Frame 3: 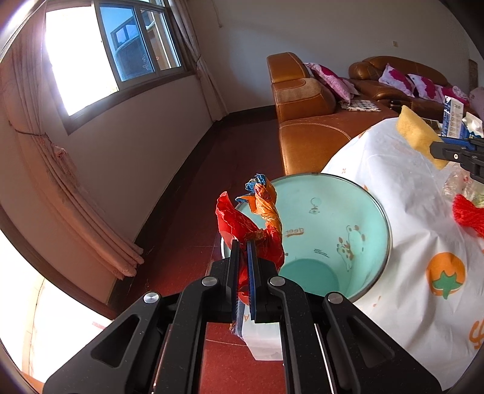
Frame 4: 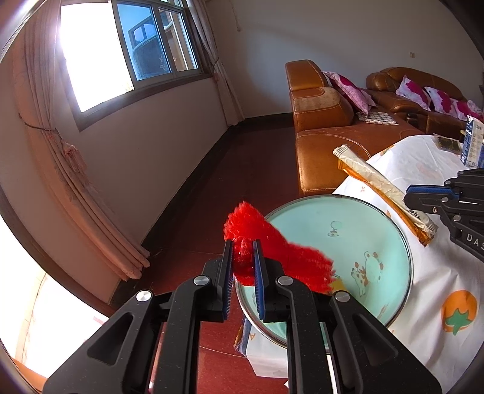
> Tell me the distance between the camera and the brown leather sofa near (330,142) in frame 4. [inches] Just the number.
33.4
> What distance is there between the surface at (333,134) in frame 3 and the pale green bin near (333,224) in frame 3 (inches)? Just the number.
27.3
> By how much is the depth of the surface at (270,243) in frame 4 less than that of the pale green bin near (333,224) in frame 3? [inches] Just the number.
7.5
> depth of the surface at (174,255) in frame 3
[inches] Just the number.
40.1
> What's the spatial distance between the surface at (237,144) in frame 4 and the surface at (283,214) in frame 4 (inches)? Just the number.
81.7
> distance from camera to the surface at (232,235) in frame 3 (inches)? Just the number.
5.0
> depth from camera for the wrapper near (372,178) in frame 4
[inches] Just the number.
6.3
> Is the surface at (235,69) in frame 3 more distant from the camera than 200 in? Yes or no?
no
